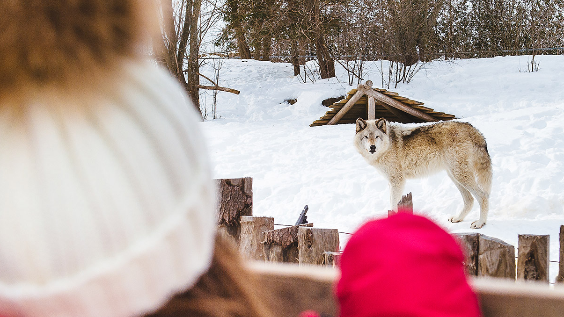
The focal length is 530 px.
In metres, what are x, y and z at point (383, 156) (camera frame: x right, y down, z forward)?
(1.49, -0.03, 7.79)

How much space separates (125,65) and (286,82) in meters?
18.2

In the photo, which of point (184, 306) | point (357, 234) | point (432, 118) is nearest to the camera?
point (184, 306)

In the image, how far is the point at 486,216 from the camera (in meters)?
6.90

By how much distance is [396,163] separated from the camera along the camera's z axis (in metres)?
7.71

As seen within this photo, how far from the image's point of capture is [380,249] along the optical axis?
915 millimetres

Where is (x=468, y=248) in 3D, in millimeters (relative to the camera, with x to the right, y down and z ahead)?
(923, 443, 2598)

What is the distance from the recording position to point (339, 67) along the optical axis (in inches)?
767

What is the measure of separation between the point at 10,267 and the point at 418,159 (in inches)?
293

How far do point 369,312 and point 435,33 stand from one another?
877 inches

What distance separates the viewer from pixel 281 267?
116 centimetres

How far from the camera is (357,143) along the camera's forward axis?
8027 mm

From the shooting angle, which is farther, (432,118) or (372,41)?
(372,41)

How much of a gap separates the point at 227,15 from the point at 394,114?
939 centimetres

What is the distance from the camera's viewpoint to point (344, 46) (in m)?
17.9

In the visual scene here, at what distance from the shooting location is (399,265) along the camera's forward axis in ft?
2.90

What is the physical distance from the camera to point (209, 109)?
54.2 feet

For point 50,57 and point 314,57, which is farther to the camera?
point 314,57

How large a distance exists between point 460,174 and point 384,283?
6.85 meters

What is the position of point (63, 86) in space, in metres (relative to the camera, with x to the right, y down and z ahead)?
(-0.27, -0.09, 0.68)

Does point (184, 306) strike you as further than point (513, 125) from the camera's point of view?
No

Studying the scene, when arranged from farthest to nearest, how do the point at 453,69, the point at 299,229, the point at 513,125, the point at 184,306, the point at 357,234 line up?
the point at 453,69
the point at 513,125
the point at 299,229
the point at 357,234
the point at 184,306

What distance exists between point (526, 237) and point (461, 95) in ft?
41.3
